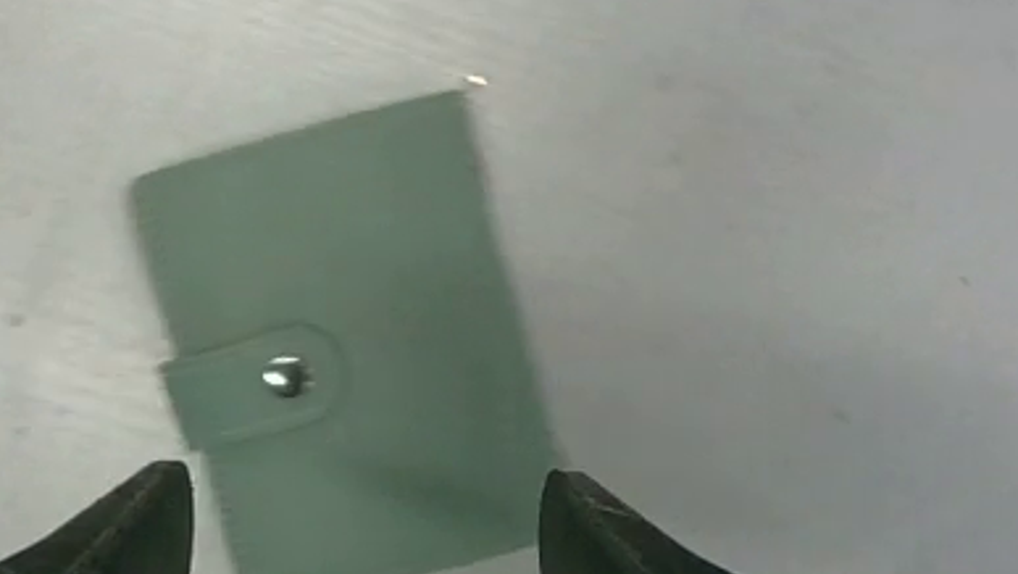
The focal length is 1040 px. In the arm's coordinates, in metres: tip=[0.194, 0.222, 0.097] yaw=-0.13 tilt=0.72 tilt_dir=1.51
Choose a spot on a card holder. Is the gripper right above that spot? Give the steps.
Card holder: at (351, 348)
Spot straight below the gripper: (394, 373)
Offset right in the picture ≈ -0.010 m
Offset up in the picture ≈ 0.006 m
Picture right, in the arm's axes = (cos(yaw), sin(yaw)) = (cos(-0.13), sin(-0.13)) = (0.992, -0.130)
Picture up, in the arm's axes = (-sin(yaw), cos(yaw)) = (0.130, 0.992)
Move = offset right · picture right + offset up · picture up = -0.010 · (0.992, -0.130) + 0.006 · (0.130, 0.992) = (-0.009, 0.007) m
Goal = tip + move = (0.194, 0.222) + (-0.009, 0.007) = (0.185, 0.229) m
Length of the move = √((-0.009)² + 0.007²) = 0.011 m
Lined up (within 0.02 m)? 0.011 < 0.02, so yes
